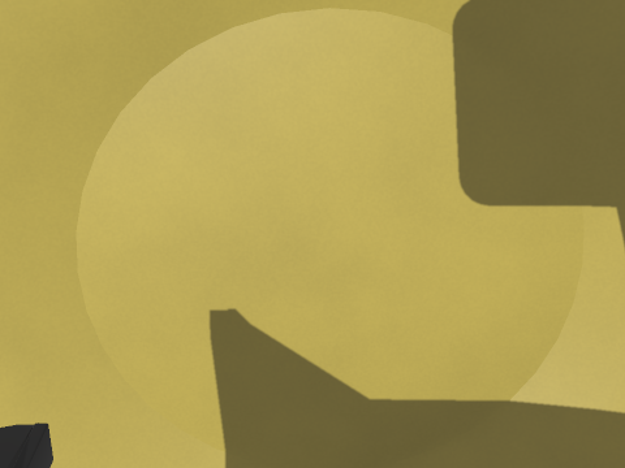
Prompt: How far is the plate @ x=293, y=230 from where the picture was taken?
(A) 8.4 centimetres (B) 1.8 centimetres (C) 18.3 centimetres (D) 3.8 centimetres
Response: C

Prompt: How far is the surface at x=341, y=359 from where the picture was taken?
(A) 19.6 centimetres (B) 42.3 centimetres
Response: A

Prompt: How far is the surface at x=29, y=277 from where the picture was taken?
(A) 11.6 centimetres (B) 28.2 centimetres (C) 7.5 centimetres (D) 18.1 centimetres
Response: D

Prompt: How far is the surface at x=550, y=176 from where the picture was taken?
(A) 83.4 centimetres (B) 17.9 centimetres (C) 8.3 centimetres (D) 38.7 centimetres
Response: B

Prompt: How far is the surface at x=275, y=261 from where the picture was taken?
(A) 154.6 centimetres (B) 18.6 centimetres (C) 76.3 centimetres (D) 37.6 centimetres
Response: B

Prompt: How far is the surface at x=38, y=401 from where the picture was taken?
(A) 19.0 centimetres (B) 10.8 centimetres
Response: A

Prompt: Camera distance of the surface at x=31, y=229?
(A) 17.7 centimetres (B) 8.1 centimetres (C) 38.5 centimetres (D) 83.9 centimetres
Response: A

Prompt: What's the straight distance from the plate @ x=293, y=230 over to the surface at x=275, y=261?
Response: 0.9 centimetres.

